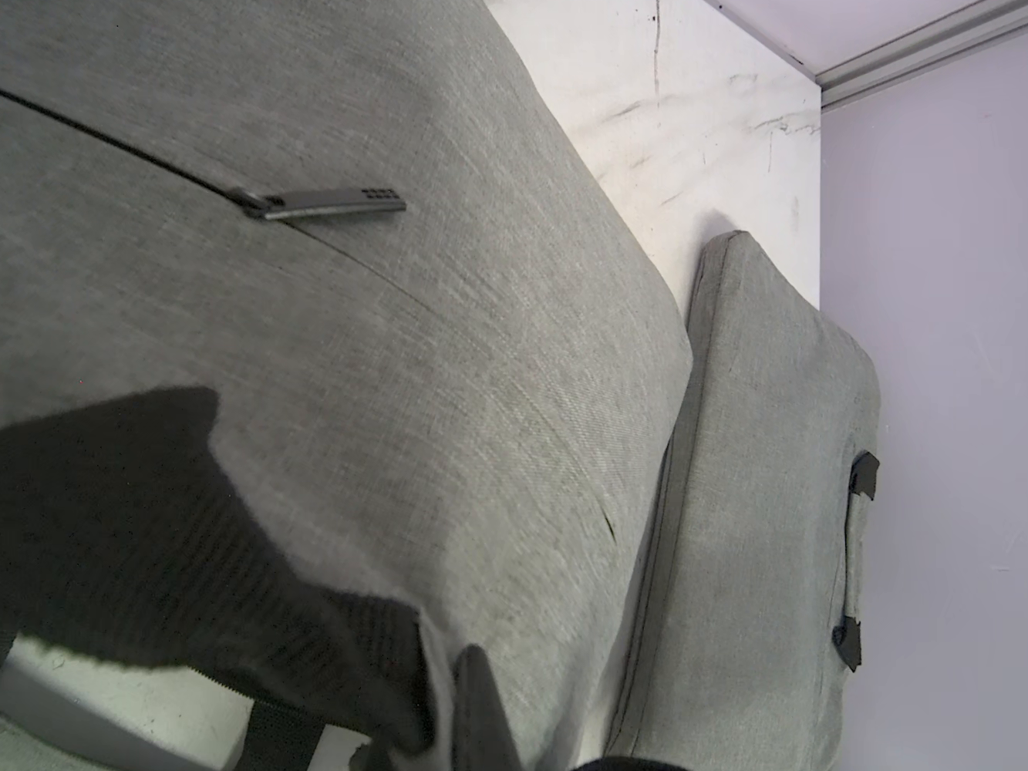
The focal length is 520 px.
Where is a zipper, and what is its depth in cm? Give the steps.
Pixel: (302, 204)
Endpoints: (237, 204), (406, 204)
Apparent size = 406 − 237 = 169 px
Real size ≈ 5.0 cm
Depth = focal length × real size ÷ apparent size = 520 × 5.0 ÷ 169 = 15.4 cm
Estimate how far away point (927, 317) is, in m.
0.514
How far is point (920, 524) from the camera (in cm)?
50.9
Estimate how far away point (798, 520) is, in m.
0.427
